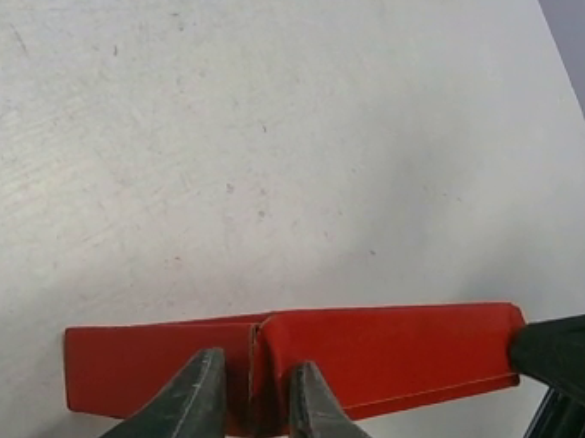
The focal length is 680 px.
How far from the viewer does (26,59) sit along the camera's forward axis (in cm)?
21.3

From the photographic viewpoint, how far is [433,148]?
38.3 cm

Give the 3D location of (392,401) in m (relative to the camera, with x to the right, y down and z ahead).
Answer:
(0.027, 0.049, 0.179)

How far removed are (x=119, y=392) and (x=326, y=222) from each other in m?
0.14

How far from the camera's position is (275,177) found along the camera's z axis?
281 mm

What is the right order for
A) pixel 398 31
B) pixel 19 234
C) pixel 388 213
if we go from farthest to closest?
pixel 398 31
pixel 388 213
pixel 19 234

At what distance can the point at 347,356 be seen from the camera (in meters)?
0.17

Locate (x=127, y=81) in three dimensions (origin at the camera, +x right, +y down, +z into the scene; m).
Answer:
(-0.057, -0.047, 0.239)

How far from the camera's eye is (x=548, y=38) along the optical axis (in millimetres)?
574

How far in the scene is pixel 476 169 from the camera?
415mm

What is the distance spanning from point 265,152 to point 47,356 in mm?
128

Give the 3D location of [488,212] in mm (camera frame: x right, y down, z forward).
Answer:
(118, -4, 413)

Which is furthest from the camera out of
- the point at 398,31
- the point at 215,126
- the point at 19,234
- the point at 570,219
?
the point at 570,219

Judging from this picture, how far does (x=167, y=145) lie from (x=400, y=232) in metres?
0.14

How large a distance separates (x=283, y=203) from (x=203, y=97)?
53mm

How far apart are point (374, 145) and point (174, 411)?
254 mm

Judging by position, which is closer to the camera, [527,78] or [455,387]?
[455,387]

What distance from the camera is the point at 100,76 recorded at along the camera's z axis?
0.23m

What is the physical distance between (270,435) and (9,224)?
0.330 ft

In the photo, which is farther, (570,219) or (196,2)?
(570,219)

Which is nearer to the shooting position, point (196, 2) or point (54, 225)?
point (54, 225)

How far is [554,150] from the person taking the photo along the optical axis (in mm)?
521

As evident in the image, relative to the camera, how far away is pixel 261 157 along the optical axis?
278mm
